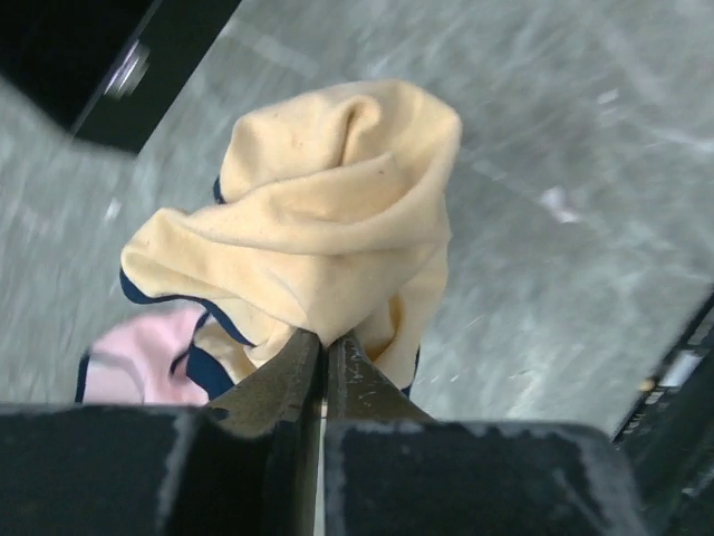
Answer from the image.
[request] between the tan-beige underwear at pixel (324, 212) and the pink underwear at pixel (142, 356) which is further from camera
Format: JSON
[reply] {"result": "pink underwear"}
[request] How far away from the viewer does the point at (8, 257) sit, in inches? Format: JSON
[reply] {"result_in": 16.7}
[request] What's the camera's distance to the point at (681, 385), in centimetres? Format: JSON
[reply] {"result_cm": 35.2}
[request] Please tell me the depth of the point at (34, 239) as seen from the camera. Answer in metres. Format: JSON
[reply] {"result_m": 0.419}
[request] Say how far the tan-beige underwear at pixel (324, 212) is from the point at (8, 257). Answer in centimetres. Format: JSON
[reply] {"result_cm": 42.8}
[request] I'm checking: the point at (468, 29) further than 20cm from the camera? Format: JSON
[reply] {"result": true}
